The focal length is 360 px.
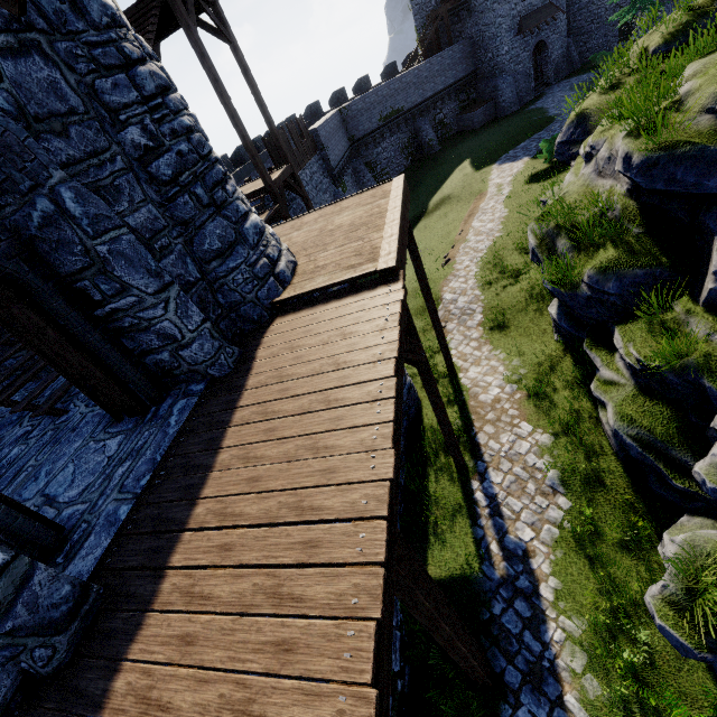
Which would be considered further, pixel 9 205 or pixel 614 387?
pixel 614 387

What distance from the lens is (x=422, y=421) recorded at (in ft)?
34.9

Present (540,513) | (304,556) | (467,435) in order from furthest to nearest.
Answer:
(467,435) → (540,513) → (304,556)

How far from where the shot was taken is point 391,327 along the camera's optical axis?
468cm

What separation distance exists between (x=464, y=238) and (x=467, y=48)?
2759 cm

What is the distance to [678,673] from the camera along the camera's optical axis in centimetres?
539

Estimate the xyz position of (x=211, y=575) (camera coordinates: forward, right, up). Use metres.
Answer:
(2.98, -1.22, -1.80)

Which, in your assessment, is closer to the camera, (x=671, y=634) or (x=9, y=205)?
(x=9, y=205)

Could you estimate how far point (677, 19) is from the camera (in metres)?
10.8

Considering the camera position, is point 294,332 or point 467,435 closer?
point 294,332

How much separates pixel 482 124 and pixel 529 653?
4113 cm

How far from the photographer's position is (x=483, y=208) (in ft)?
65.5

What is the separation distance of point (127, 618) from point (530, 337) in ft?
37.7

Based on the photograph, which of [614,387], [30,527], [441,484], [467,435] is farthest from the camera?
[467,435]

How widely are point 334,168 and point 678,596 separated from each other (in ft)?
84.3

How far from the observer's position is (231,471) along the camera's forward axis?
382cm

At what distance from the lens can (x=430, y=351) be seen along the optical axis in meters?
13.6

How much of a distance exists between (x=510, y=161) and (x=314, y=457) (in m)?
26.7

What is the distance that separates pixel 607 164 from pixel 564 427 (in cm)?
650

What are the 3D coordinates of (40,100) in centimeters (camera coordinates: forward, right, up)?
(391, -347, 282)

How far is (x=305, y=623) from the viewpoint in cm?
243

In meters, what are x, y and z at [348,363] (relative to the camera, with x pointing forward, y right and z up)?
(4.44, -0.12, -0.06)

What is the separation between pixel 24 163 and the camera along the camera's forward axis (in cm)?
360
